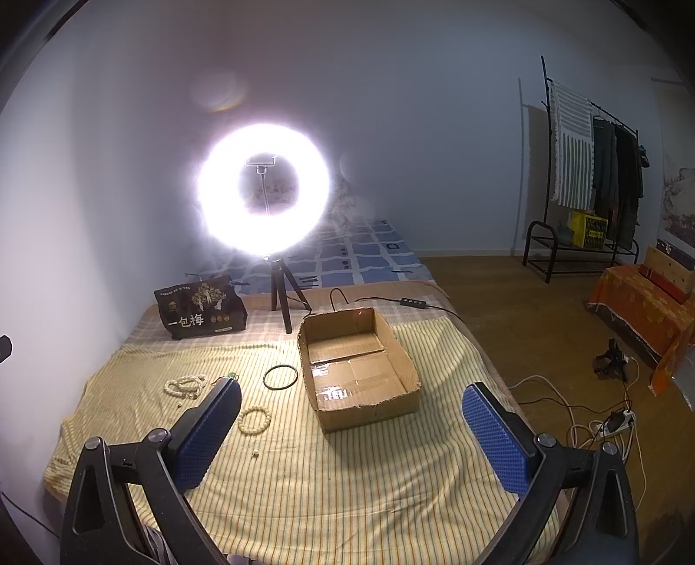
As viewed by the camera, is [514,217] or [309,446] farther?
[514,217]

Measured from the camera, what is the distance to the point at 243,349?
0.579 metres

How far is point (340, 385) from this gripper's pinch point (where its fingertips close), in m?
0.359

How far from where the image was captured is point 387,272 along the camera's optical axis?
96.1 centimetres

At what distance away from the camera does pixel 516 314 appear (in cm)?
122.2

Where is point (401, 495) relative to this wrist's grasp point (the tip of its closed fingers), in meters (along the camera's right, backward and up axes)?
(0.067, -0.152, -0.219)

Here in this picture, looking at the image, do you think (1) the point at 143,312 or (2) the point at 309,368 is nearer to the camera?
(2) the point at 309,368

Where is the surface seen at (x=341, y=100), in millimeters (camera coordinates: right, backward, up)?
(-53, -1415, 1341)

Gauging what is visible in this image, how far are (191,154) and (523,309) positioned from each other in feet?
6.258

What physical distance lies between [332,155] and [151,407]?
172.3cm

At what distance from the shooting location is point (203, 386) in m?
0.474

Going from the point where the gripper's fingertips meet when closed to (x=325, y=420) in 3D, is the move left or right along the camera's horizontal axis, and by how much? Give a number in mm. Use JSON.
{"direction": "left", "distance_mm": 35}

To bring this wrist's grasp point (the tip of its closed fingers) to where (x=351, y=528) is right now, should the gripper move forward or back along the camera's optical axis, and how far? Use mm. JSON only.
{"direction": "forward", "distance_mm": 118}

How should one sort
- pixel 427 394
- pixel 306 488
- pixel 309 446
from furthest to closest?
pixel 427 394 > pixel 309 446 > pixel 306 488

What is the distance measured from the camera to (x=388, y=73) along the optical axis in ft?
4.318

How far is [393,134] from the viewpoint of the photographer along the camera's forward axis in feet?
5.083

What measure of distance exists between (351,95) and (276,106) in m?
0.505

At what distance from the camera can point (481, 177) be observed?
66.71 inches

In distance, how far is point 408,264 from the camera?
103.4cm

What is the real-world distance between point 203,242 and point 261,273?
461mm

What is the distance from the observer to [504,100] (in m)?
1.363

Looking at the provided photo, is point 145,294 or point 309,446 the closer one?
point 309,446

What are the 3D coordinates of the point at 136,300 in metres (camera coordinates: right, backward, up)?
(-0.715, -0.690, 0.005)

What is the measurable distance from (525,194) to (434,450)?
2.229 m

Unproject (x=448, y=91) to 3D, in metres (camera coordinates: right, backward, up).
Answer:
(0.703, -1.369, 1.498)

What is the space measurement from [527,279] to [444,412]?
1629mm

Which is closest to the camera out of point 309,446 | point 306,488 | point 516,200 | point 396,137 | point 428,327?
point 306,488
